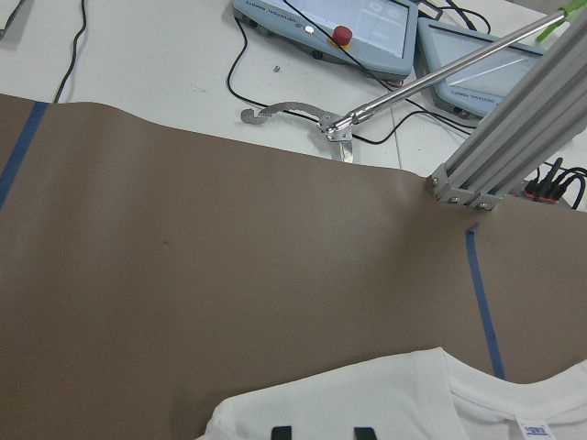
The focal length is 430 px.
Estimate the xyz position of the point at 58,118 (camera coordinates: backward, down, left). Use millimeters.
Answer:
(-353, -86, 195)

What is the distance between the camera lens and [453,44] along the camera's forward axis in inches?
29.72

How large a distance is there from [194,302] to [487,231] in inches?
11.62

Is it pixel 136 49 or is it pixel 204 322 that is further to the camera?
pixel 136 49

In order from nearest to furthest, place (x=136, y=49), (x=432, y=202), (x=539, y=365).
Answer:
(x=539, y=365), (x=432, y=202), (x=136, y=49)

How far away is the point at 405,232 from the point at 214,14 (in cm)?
47.9

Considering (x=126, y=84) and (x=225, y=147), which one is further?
(x=126, y=84)

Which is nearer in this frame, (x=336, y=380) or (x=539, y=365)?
(x=336, y=380)

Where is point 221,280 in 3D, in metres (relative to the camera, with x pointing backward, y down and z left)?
(-0.321, 0.043, 0.055)

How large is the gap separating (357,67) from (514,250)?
1.313 ft

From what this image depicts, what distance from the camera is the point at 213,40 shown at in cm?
62.5

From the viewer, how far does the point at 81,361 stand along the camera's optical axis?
0.266 metres

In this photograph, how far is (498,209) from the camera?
0.449m

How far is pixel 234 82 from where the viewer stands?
0.593m

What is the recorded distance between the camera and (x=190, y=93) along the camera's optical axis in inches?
21.95

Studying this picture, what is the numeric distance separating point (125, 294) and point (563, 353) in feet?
1.215

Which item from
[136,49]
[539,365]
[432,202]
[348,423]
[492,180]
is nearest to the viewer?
[348,423]

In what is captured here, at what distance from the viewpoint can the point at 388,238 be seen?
0.387 m

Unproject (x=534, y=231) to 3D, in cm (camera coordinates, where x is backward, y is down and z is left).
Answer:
(-44.8, 0.9, -25.2)

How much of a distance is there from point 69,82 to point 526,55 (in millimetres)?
786

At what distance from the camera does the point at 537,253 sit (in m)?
0.432

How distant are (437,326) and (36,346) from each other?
0.292 meters

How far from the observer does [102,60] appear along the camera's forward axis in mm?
545
